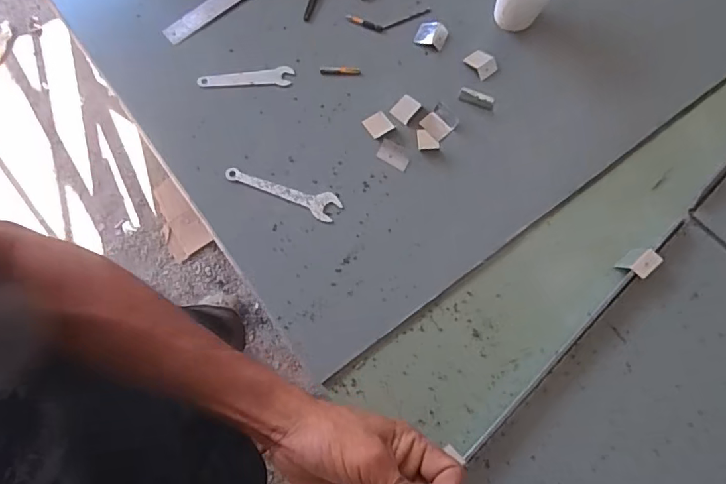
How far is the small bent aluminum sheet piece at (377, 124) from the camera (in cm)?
59.7
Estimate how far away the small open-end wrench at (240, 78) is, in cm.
62.0
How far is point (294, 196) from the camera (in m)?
0.576
